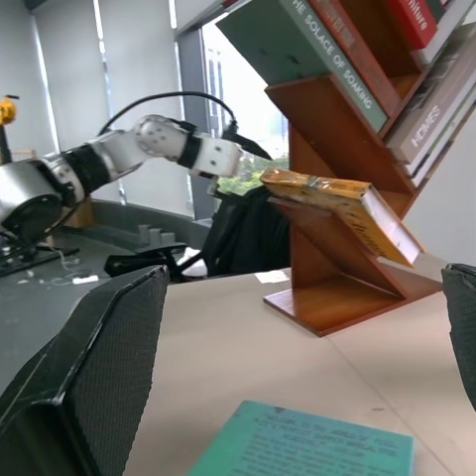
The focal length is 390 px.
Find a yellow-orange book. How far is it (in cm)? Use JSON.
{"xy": [356, 202], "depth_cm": 40.5}
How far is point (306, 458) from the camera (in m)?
0.311
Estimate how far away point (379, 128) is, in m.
0.543
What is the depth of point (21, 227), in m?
0.428
